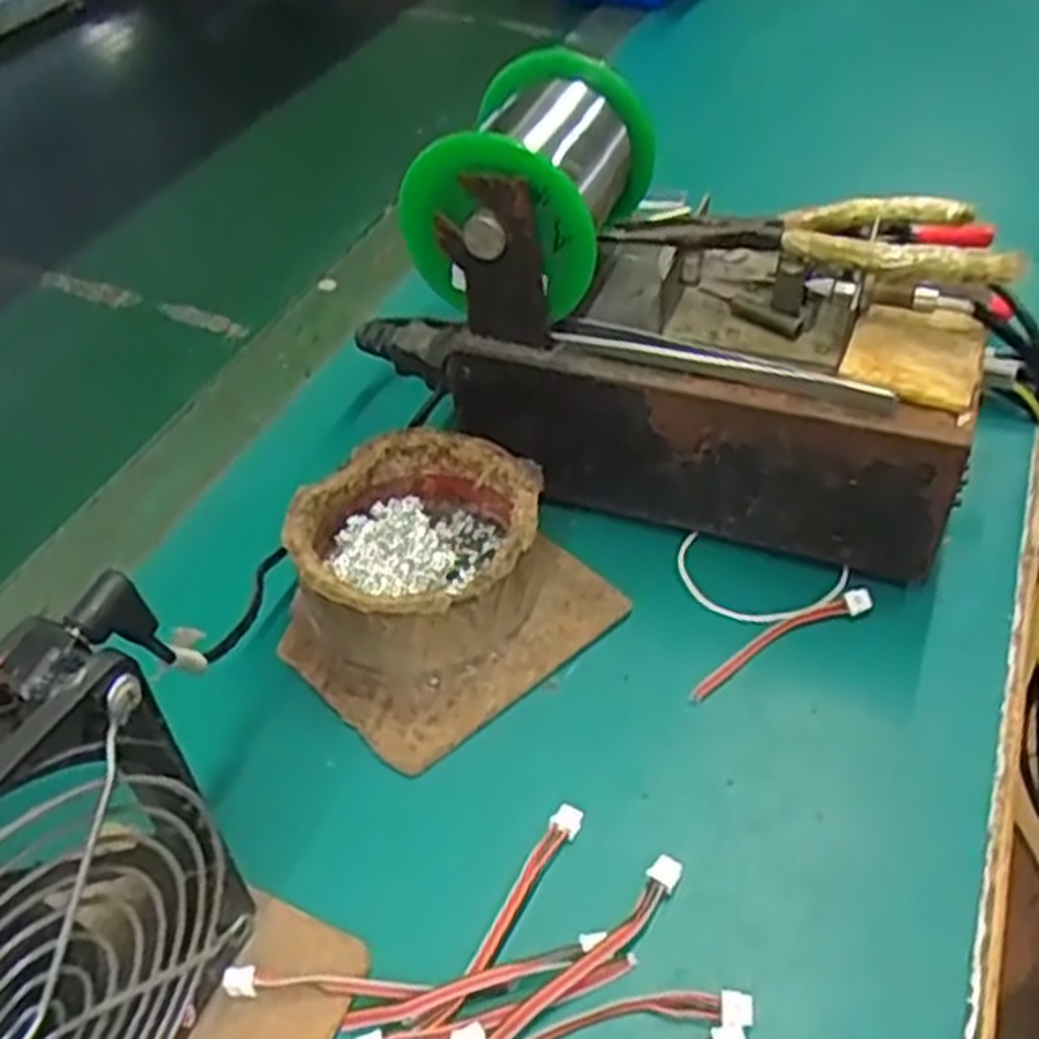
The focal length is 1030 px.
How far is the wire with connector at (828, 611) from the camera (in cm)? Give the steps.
Edges: (692, 692), (871, 597)
Real size ~ 6.9 cm
Apparent size = sqrt((871 - 692)**2 + (692 - 597)**2) = 203 px
Distance from the camera = focal length * real size / apparent size = 1030 * 6.9 / 203 = 35.0 cm
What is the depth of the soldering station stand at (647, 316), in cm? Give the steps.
Edges: (400, 205), (975, 431)
Real size ~ 23.0 cm
Apparent size = sqrt((975 - 400)**2 + (431 - 205)**2) = 618 px
Distance from the camera = focal length * real size / apparent size = 1030 * 23.0 / 618 = 38.3 cm
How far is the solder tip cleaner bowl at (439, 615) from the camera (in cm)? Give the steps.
Edges: (282, 538), (537, 538)
Real size ~ 9.0 cm
Apparent size = 537 - 282 = 255 px
Distance from the camera = focal length * real size / apparent size = 1030 * 9.0 / 255 = 36.4 cm
